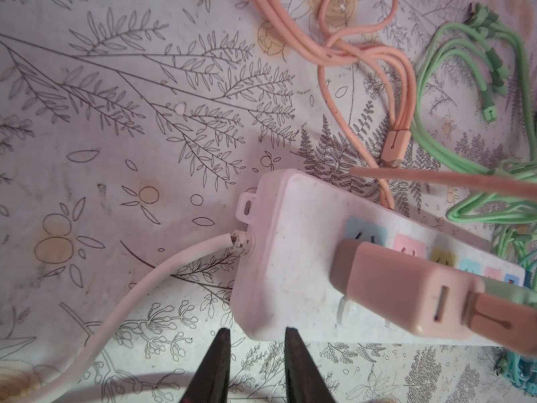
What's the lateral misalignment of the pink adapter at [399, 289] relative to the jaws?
That's 5.5 centimeters right.
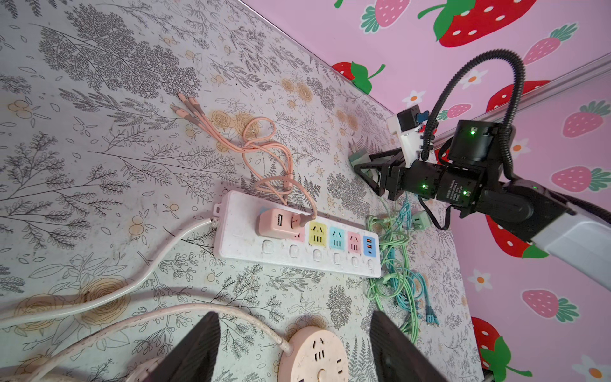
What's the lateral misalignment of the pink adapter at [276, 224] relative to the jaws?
That's 2.1 centimeters left.
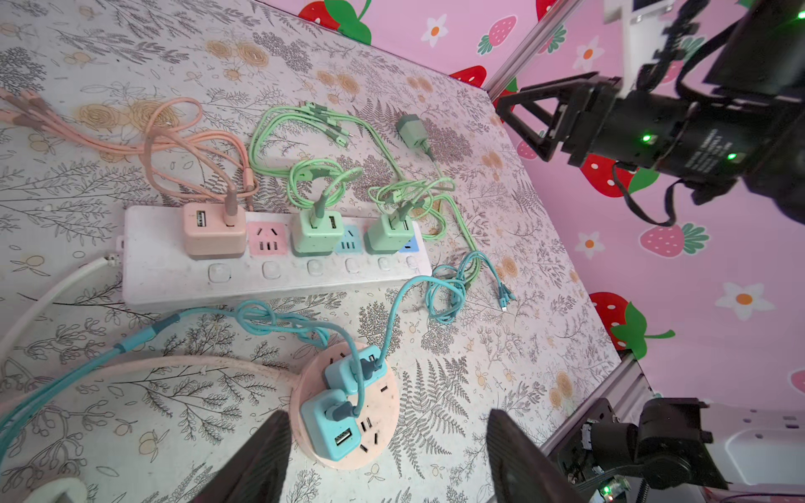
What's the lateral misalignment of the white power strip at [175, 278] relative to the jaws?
That's 16.8 centimeters left.
